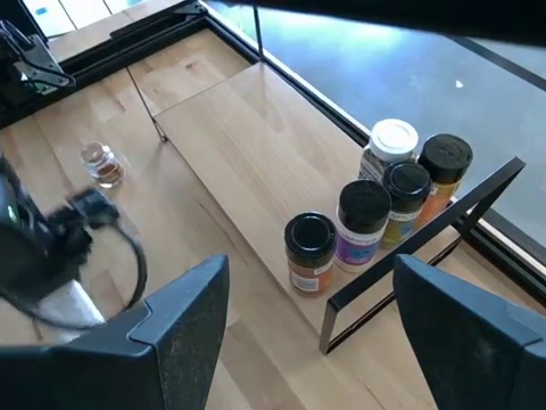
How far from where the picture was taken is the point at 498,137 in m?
1.522

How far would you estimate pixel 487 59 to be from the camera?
1.779 m

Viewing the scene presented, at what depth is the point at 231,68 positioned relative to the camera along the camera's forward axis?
66.9 centimetres

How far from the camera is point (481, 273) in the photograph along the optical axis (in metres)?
0.429

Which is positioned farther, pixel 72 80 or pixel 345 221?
pixel 72 80

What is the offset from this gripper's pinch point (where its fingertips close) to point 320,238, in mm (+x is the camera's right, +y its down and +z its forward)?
(27, 9, 199)

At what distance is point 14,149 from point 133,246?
0.996 feet

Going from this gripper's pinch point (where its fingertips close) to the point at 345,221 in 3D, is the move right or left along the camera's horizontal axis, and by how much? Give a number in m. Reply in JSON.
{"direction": "right", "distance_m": 0.051}

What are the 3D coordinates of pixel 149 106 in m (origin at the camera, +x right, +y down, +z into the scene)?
(-0.211, -0.169, 0.634)

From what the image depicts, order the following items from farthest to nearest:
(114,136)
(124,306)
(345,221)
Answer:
(114,136)
(124,306)
(345,221)

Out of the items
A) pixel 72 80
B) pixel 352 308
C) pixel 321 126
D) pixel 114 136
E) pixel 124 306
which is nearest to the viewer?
pixel 352 308

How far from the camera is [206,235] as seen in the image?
0.490 meters

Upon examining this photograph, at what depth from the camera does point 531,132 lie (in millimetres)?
1515

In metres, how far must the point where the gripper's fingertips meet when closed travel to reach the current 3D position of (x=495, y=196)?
0.301

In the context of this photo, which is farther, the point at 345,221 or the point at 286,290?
the point at 286,290

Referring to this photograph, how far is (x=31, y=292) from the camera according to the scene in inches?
11.59

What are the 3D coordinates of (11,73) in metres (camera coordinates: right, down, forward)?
(-0.425, -0.214, 0.603)

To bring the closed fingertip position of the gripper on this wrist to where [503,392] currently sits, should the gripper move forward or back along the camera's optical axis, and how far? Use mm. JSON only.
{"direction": "back", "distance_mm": 48}

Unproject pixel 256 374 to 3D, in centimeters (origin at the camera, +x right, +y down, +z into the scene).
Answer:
(-1.8, 18.1, 39.4)

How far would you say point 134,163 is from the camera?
1.865 feet

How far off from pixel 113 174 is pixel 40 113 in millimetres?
240

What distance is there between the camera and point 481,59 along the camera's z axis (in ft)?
5.849

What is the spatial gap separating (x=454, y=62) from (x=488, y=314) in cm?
205.8

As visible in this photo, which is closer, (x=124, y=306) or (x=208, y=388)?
(x=208, y=388)

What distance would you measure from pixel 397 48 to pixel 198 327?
2.112m

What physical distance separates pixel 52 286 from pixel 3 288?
0.040 metres

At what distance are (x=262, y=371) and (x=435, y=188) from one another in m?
0.261
